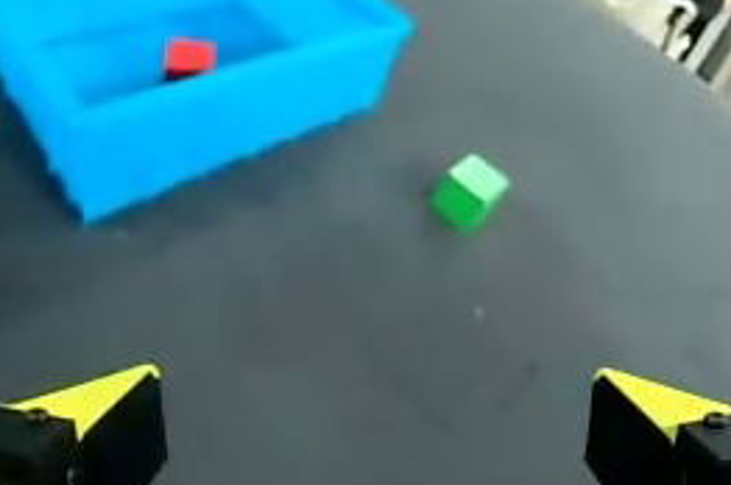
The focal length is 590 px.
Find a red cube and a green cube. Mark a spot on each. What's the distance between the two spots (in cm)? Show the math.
Red cube: at (188, 57), depth ≈ 33.3 cm
Green cube: at (467, 196), depth ≈ 34.0 cm
Difference in the image plane ≈ 18.4 cm
Depth difference = 34.0 − 33.3 = 0.7 cm
Total distance = √(difference in the image plane² + depth difference²) = √(18.4² + 0.7²) = 18.4 cm
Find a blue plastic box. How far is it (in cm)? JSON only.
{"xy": [82, 15], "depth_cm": 35.3}
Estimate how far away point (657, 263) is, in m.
0.39
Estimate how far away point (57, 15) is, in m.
0.34
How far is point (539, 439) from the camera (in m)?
0.26
